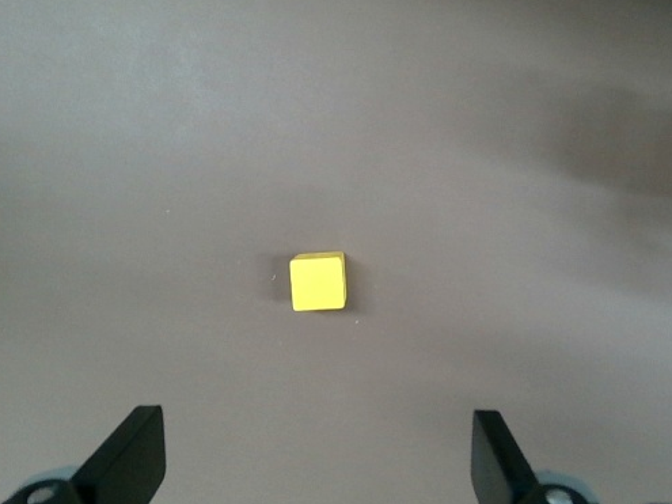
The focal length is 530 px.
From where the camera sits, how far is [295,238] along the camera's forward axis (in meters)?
0.55

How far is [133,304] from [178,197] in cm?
12.5

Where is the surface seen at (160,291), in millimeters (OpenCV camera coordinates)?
(-185, 41, 565)

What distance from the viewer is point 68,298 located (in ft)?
1.88

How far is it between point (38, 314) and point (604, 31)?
0.66 metres

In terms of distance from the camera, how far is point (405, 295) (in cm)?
54.8

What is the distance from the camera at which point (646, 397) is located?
54.3 centimetres

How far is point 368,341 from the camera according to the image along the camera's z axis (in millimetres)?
557

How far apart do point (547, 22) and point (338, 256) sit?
0.31 metres

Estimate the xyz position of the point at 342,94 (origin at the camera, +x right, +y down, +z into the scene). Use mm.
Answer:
(7, -160, 527)

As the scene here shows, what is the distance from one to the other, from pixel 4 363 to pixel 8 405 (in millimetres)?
47

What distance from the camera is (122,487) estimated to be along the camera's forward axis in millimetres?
127

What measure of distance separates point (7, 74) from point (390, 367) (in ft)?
1.65

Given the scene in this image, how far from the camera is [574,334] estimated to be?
1.772 ft

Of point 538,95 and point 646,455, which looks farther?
point 646,455

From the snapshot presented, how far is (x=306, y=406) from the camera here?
57.0 cm

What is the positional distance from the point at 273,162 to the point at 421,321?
0.23 metres

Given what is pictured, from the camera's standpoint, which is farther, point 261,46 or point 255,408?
point 255,408

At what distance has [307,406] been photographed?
0.57 metres

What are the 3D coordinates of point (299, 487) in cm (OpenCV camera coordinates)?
(-3.9, 25.5, 58.2)
